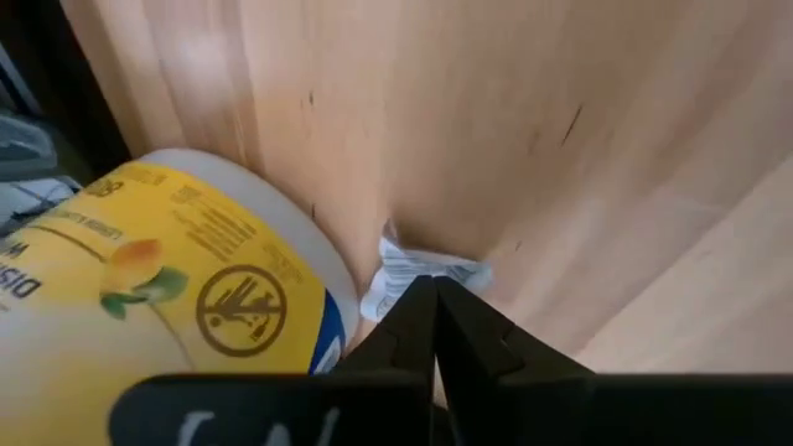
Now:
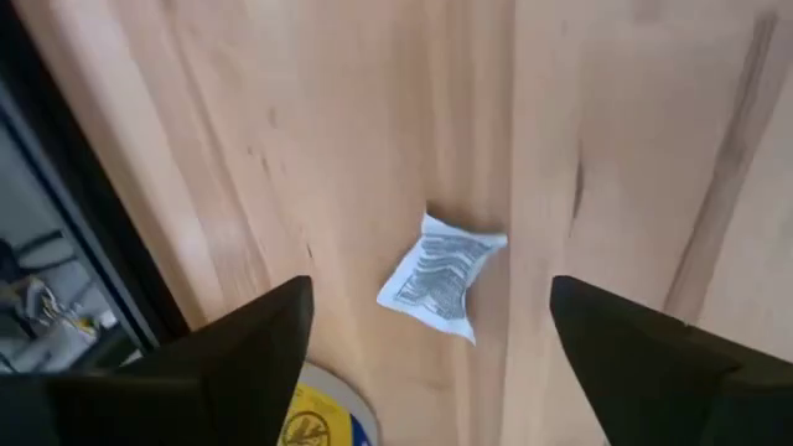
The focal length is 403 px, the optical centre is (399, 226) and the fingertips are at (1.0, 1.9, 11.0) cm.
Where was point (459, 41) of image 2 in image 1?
out of view
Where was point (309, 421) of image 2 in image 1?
[254, 285]
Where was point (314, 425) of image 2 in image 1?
[261, 293]
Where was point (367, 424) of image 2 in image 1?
[350, 312]
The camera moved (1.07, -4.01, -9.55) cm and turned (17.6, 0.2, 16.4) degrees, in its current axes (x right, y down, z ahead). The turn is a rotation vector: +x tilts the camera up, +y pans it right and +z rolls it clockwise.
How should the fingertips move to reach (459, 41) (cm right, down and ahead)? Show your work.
Match in image 1: out of view, so can't triangulate
Depth ≈ 11.8 cm
Right of the camera = (x − centre x) × depth ÷ focal length = (459 − 399) × 11.8 ÷ 403 = 1.8 cm
Down from the camera = (y − centre y) × depth ÷ focal length = (41 − 226) × 11.8 ÷ 403 = -5.4 cm
Offset = (right, down, depth) − fingertips = (1.8, -5.4, 11.8) − (1.0, 1.9, 11.0) = (0.8, -7.3, 0.8) cm
Would closing now pinch that exact spot? no
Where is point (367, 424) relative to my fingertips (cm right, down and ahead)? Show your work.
Match in image 1: (350, 312)
Lens distortion: too large to triangulate
Depth ≈ 21.7 cm
Right of the camera = (x − centre x) × depth ÷ focal length = (367 − 399) × 21.7 ÷ 403 = -1.7 cm
Down from the camera = (y − centre y) × depth ÷ focal length = (424 − 226) × 21.7 ÷ 403 = 10.7 cm
Offset = (right, down, depth) − fingertips = (-1.7, 10.7, 21.7) − (1.0, 1.9, 11.0) = (-2.7, 8.8, 10.7) cm
Would closing now pinch that exact spot? no
